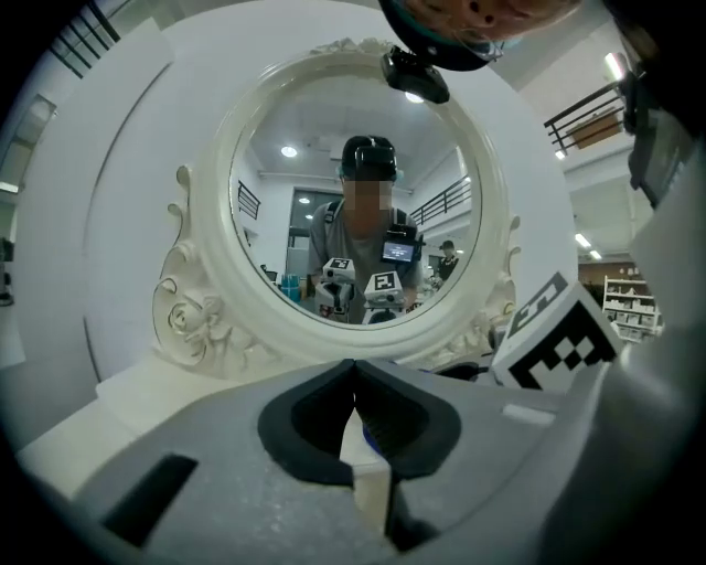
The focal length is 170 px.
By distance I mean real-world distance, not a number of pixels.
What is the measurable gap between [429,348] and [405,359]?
0.130 feet

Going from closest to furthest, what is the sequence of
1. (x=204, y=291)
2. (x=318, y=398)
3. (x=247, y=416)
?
1. (x=247, y=416)
2. (x=318, y=398)
3. (x=204, y=291)

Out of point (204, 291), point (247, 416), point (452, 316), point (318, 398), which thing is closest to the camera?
point (247, 416)

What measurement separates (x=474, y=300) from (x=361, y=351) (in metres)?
0.192

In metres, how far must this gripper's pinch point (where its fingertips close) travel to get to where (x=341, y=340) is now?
0.096

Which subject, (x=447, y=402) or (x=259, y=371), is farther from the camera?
(x=259, y=371)

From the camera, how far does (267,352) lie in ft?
0.655

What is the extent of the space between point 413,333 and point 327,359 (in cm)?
11.9

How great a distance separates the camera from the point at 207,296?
0.176m

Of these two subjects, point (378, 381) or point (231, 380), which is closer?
point (378, 381)

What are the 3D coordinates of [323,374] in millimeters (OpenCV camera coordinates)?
(-16, 52, 83)

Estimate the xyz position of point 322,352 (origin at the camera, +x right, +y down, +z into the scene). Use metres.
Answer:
(-0.039, 0.093, 0.197)

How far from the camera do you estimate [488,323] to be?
247 millimetres

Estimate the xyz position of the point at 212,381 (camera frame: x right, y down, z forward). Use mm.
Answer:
(-198, 144, 170)

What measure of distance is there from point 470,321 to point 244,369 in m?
0.348

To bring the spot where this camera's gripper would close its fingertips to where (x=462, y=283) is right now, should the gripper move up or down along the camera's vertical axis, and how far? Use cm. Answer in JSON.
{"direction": "up", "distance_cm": 4.6}

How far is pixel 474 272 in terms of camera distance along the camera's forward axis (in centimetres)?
24.9

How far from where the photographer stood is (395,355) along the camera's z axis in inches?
8.26

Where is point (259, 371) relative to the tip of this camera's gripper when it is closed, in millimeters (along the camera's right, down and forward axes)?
(-140, 77, 89)

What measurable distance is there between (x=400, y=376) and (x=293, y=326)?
14.8 centimetres

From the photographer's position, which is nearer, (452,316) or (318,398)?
(318,398)

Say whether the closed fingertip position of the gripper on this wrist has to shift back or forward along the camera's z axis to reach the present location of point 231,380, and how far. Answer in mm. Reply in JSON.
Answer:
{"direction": "forward", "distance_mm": 75}

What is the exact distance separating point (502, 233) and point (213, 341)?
1.633 ft

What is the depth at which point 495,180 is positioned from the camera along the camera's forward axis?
24.4 centimetres

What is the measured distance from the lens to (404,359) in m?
0.214

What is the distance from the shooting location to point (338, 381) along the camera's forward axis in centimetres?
8.3

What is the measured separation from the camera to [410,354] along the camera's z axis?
215 millimetres
